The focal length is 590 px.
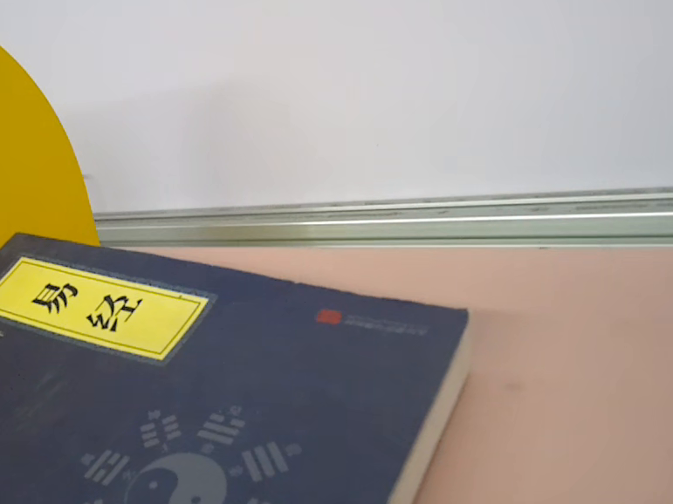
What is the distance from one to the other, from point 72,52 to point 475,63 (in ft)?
0.796

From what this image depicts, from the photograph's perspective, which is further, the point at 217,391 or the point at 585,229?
the point at 585,229

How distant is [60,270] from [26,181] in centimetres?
7.2

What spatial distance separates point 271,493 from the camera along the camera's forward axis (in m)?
0.131

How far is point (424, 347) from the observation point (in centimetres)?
17.0

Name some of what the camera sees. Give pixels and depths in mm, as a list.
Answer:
- navy book (128,456): 139 mm

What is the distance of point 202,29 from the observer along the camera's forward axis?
1.163 ft

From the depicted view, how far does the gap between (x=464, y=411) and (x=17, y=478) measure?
11.9cm

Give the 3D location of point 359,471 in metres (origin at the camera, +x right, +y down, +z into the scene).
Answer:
(0.005, 0.047, 0.137)

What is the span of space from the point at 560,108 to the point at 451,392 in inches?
7.98

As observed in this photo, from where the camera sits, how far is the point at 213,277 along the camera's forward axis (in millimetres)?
194

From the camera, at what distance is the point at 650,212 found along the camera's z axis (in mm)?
324

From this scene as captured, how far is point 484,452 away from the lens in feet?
0.511

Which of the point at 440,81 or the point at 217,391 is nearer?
the point at 217,391

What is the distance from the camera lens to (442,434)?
0.160 m

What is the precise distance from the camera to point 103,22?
365 mm

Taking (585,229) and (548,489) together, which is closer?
(548,489)

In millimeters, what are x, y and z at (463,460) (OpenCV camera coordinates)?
(28, 47, 153)
